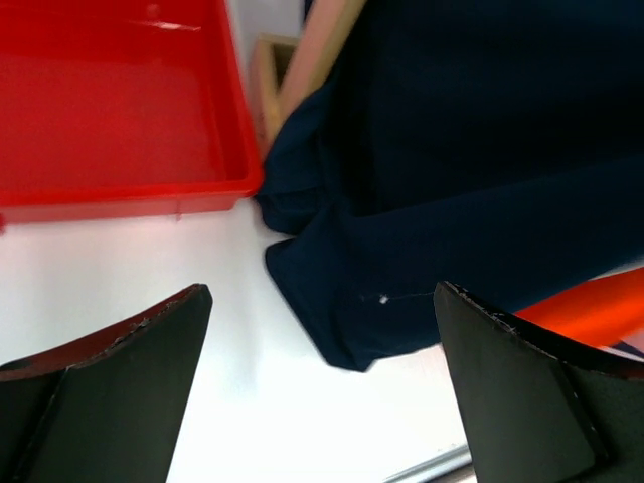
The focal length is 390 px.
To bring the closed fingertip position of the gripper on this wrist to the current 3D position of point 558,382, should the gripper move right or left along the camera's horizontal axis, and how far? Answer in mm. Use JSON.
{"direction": "right", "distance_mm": 45}

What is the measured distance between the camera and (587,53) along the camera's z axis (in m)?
0.206

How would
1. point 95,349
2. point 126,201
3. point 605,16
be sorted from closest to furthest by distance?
point 95,349 < point 605,16 < point 126,201

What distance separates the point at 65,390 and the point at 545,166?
264 mm

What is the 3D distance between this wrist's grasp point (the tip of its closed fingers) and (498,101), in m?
0.182

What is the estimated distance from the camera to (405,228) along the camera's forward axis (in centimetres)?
29.6

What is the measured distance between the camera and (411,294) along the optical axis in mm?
314

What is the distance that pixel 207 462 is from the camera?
1.117 feet

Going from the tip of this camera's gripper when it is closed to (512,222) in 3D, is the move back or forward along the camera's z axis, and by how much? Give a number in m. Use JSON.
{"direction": "forward", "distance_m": 0.094}

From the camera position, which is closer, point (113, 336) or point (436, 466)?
point (113, 336)

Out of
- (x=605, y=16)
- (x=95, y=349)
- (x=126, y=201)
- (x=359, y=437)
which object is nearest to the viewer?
(x=95, y=349)

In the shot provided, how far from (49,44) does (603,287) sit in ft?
1.943

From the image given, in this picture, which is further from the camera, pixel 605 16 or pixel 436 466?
pixel 436 466

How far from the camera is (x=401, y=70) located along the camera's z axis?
28.8 cm

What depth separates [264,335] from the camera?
0.397 metres

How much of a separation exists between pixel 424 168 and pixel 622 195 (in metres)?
0.133

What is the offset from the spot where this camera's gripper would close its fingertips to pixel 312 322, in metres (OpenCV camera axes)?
(-0.010, 0.065, 0.256)

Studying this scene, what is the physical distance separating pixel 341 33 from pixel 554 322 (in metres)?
0.295

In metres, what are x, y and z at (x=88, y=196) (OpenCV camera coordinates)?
(-0.192, -0.037, 0.318)

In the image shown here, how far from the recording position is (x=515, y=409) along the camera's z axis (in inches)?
3.39

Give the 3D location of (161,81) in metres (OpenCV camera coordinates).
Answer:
(-0.191, -0.190, 0.460)

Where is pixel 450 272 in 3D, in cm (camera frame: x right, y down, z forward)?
(9.2, 2.2, 28.3)

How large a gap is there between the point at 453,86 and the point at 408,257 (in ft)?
0.412

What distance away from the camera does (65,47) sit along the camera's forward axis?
1.415 ft

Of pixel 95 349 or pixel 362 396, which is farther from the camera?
pixel 362 396

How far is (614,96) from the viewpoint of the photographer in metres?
0.206

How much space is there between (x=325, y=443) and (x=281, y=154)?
0.287 meters
